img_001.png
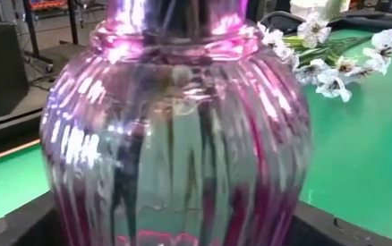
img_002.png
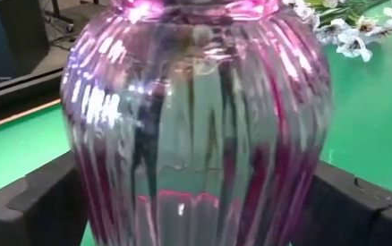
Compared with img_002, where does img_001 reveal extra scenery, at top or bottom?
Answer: top
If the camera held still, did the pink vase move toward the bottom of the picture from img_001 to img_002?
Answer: no
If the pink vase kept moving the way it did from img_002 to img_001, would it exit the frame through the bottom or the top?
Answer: the bottom
